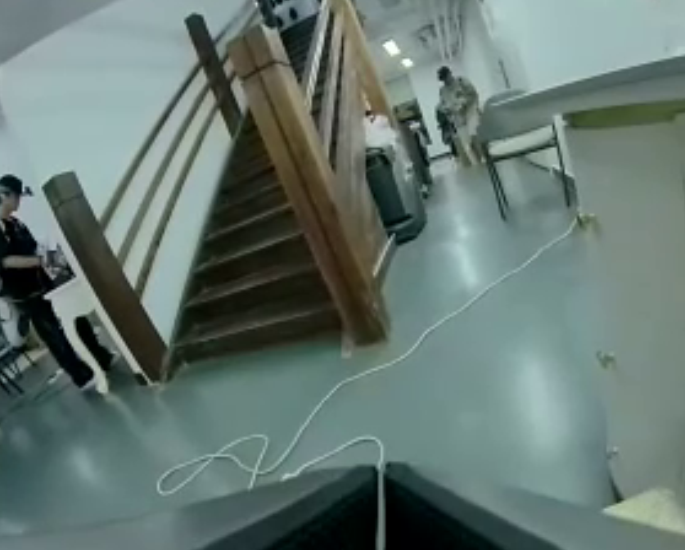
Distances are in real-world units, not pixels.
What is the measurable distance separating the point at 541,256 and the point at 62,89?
298.8cm

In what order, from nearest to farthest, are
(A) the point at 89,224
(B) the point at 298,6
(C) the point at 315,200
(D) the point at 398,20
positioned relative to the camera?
(C) the point at 315,200 < (A) the point at 89,224 < (D) the point at 398,20 < (B) the point at 298,6

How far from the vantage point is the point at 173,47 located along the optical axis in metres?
3.02

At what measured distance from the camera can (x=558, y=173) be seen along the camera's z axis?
2679 millimetres

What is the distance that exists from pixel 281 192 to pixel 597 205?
2.37 metres

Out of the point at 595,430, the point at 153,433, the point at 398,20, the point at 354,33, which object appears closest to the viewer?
the point at 595,430

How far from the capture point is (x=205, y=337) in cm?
206.8

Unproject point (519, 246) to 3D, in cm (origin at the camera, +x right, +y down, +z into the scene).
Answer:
(94.2, -15.3, 184.9)

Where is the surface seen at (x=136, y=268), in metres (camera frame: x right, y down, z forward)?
(-1.276, -0.038, 2.174)

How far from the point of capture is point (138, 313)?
2078 mm

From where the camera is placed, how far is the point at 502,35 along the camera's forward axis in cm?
288.0

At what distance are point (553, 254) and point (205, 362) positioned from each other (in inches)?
78.39

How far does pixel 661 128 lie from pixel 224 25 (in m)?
4.99

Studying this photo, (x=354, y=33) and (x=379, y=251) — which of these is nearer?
(x=379, y=251)

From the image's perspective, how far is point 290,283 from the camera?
6.539ft

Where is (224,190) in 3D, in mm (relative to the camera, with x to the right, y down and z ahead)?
(-988, -704, 3024)

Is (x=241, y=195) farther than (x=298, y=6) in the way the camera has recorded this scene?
No

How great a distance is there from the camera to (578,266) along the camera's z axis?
1.42 metres

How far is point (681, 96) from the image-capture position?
15.5cm

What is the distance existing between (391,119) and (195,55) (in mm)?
2097

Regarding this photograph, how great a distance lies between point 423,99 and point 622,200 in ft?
17.11

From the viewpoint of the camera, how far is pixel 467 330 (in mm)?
1358

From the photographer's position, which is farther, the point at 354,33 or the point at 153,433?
the point at 354,33
